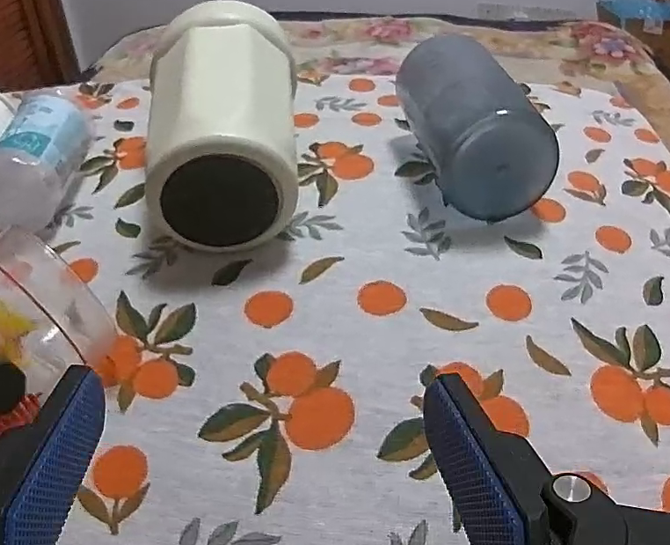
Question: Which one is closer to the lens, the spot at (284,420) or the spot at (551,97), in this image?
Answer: Looks like the spot at (284,420).

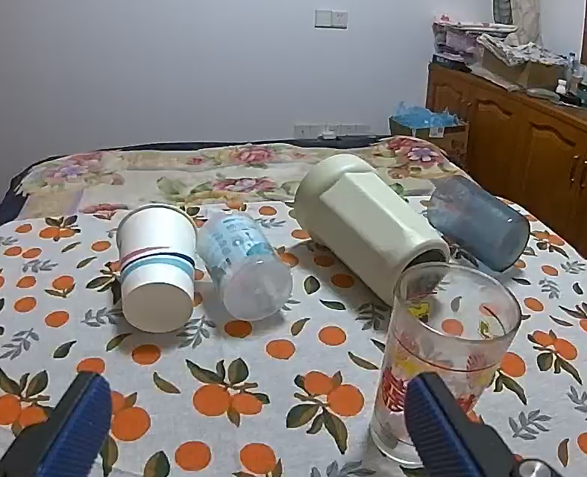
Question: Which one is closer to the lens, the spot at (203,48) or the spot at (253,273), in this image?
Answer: Looks like the spot at (253,273).

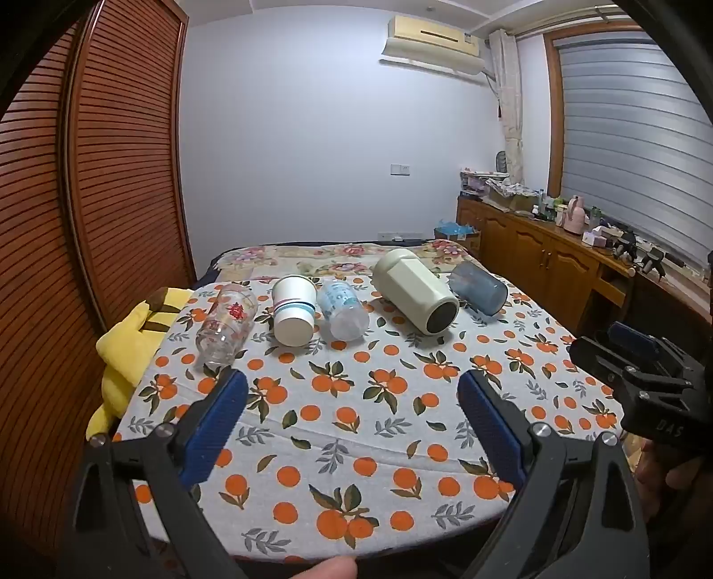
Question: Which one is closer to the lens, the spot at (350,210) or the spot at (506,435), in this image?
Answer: Looks like the spot at (506,435).

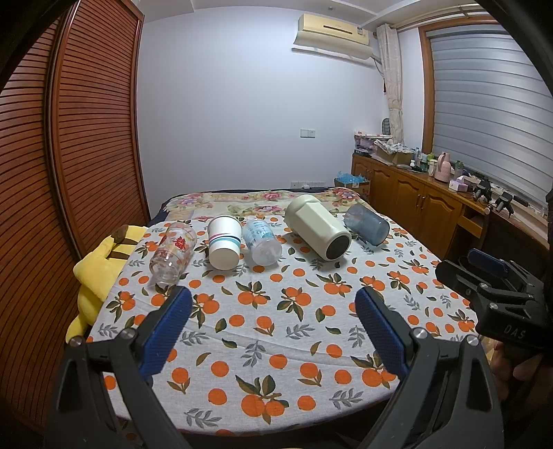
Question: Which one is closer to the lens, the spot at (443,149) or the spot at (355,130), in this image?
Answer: Looks like the spot at (443,149).

